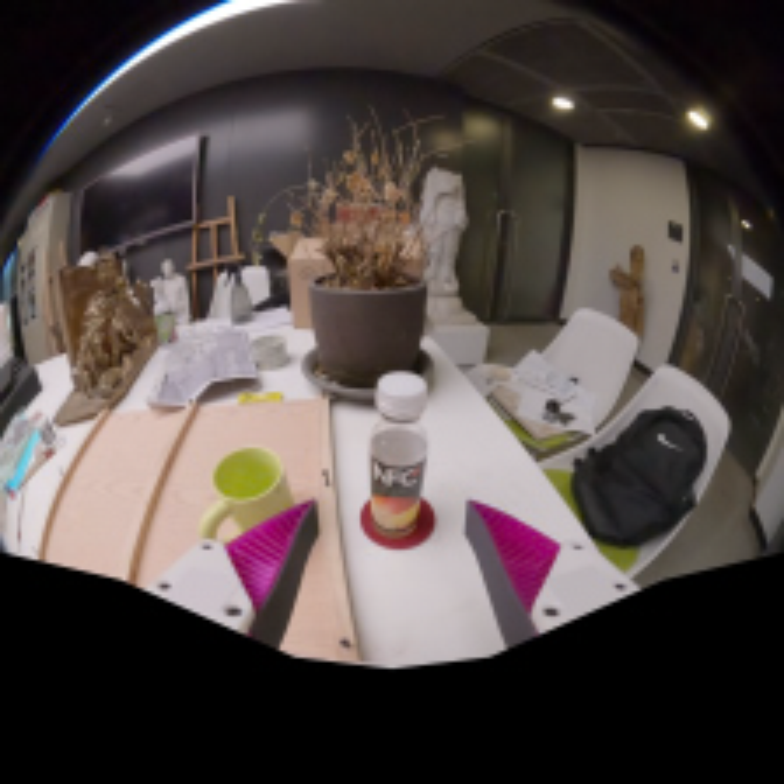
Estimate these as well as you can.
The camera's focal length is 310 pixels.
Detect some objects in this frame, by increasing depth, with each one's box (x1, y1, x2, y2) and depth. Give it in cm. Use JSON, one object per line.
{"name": "clear plastic bottle", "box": [371, 371, 427, 539], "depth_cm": 25.7}
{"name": "green mug", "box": [200, 448, 294, 539], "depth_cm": 31.7}
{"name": "red round coaster", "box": [360, 500, 434, 550], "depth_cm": 34.2}
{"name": "dark gray plant pot", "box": [308, 276, 427, 388], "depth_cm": 51.6}
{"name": "cardboard box", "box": [287, 238, 332, 329], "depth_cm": 77.4}
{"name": "clear plastic bottle", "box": [228, 266, 252, 326], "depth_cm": 91.0}
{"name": "white chair", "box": [542, 308, 640, 427], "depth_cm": 105.4}
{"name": "white chair", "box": [206, 266, 270, 318], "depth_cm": 167.3}
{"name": "white plaster statue", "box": [420, 168, 476, 326], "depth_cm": 193.8}
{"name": "wooden easel", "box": [186, 196, 245, 318], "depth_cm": 202.8}

